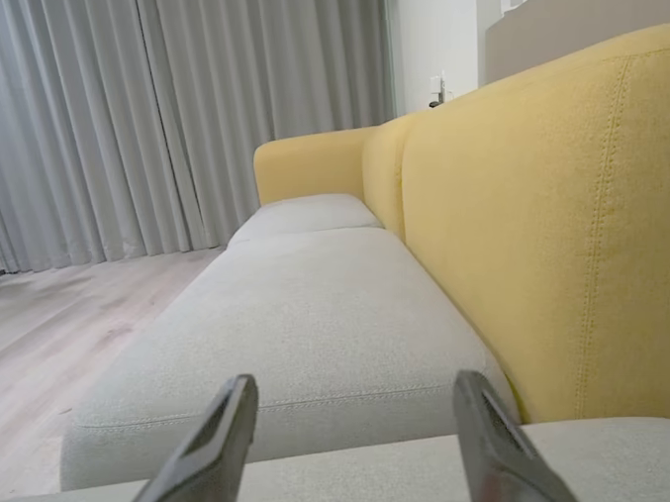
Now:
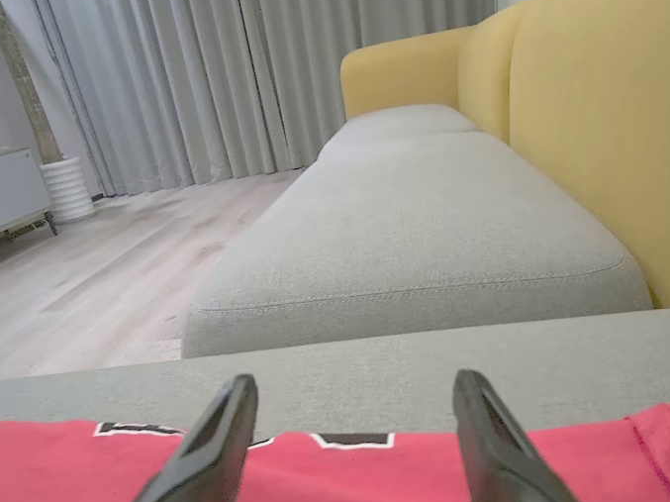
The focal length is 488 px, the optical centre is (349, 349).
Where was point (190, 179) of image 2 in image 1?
[101, 256]
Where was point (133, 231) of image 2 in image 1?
[34, 311]
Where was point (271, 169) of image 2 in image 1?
[187, 248]
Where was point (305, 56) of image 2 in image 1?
[220, 144]
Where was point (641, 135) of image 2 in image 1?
[497, 255]
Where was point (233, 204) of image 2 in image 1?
[145, 283]
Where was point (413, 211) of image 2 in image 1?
[302, 319]
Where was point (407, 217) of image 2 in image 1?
[295, 325]
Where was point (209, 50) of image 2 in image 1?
[123, 134]
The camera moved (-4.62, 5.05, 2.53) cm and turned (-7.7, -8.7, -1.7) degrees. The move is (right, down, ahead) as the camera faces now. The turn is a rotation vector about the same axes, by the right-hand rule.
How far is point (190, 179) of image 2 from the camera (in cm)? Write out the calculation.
In image 1: (101, 256)
Lens distortion: small
Without the rotation = (101, 256) rotated by (7.7, 8.7, 1.7) degrees = (185, 188)
Disparity in y = 188 - 179 = 9 px, too small to triangulate
Depth ≈ 362.1 cm
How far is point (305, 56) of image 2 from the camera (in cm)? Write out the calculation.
In image 1: (220, 144)
Lens distortion: small
Without the rotation = (220, 144) rotated by (7.7, 8.7, 1.7) degrees = (298, 66)
Disparity in y = 66 - 56 = 10 px
Pixels from centre = 66 - 349 = -283 px
Depth = (focal length · move down - pixels from centre · move ahead) / disparity = (488 · 5.05 - (-283) · 2.53) / 10 = (2464.4 - (-715.99)) / 10 = 3180.39 / 10 = 318.0 cm
